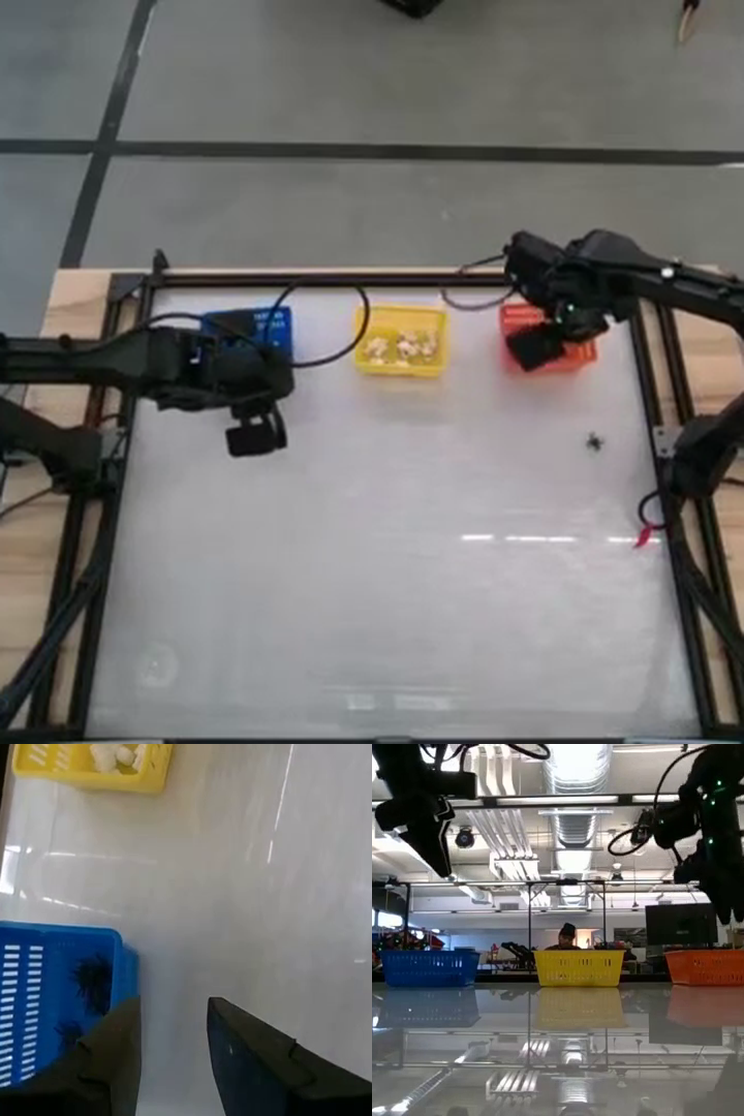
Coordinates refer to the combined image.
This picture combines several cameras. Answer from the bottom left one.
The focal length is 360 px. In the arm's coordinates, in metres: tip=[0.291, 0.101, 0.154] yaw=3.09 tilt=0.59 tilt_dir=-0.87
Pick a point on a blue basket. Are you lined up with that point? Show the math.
Blue basket: at (55, 1007)
Where the gripper would land: (252, 990)
Error right in the image ≈ -0.165 m
Error up in the image ≈ -0.018 m
Image right, in the arm's axes = (cos(yaw), sin(yaw)) = (cos(3.09), sin(3.09)) = (-0.999, 0.052)
Image up, in the arm's axes = (-sin(yaw), cos(yaw)) = (-0.052, -0.999)
Move = error right × image right + error up × image up = -0.165 × (-0.999, 0.052) + (-0.018) × (-0.052, -0.999) = (0.166, 0.009) m
Goal = tip + move = (0.291, 0.101) + (0.166, 0.009) = (0.457, 0.110) m
Length of the move = √(0.166² + 0.009²) = 0.166 m
Lined up (within 0.02 m)? 0.166 ≥ 0.02, so no
